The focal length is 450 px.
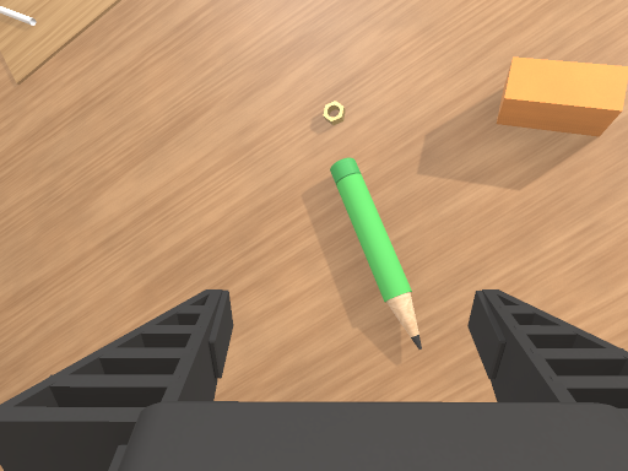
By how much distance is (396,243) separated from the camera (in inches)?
11.03

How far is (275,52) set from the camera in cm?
32.8

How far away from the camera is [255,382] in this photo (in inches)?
11.26

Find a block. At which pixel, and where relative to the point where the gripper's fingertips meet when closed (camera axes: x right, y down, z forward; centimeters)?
(562, 96), offset (12.1, -9.5, 10.8)

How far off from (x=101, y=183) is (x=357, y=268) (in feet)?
0.682

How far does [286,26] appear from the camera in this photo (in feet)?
1.082

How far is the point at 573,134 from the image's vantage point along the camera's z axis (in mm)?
266

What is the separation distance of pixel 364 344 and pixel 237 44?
0.769 ft

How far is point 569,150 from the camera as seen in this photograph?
26.5 centimetres

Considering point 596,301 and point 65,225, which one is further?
point 65,225

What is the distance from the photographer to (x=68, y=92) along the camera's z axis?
0.370m

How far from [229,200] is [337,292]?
0.327ft

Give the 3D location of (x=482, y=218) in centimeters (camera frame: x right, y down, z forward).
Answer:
(10.1, -1.0, 27.0)

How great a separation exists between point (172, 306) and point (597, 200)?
27.2 centimetres

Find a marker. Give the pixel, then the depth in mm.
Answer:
[375, 244], 266 mm

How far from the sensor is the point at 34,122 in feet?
1.223

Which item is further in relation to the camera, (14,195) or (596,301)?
(14,195)

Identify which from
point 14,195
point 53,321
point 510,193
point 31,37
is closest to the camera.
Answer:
point 510,193

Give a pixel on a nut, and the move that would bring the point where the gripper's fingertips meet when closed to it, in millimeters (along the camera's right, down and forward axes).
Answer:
(330, 109), offset (0, -106, 174)

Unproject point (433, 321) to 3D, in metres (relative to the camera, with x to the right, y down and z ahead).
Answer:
(0.070, 0.051, 0.266)
